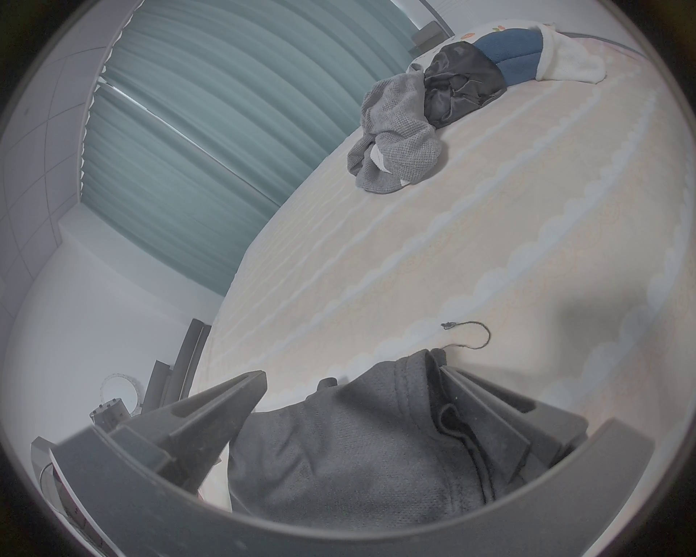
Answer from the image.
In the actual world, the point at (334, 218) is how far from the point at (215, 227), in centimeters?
About 178.9cm
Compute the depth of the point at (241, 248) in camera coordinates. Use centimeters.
About 177.0cm
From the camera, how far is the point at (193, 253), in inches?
About 68.1in
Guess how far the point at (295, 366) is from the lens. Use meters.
About 0.202m
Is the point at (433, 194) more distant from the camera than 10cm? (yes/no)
Yes
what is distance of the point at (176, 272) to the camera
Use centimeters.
About 187.7cm
